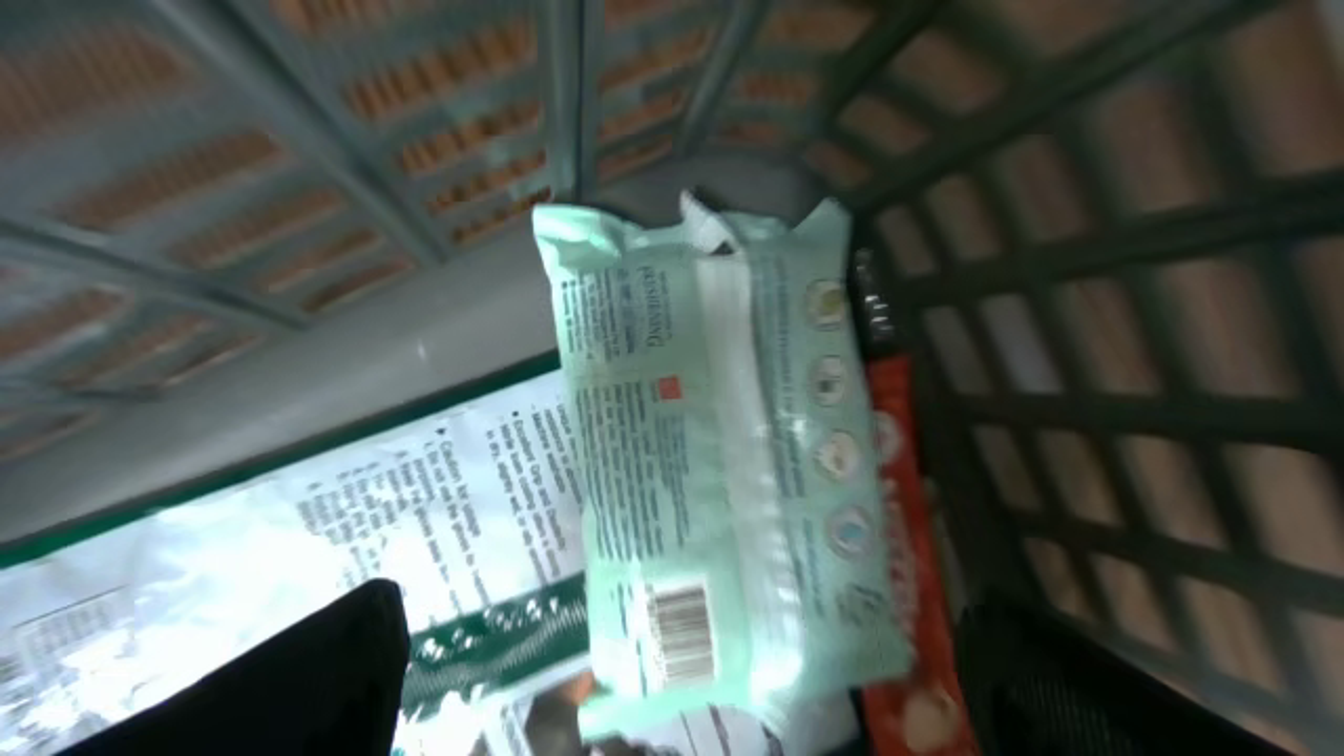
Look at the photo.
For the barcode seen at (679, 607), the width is 0.5 in.
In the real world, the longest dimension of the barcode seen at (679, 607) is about 0.9 in.
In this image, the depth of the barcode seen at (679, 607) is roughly 6.3 in.
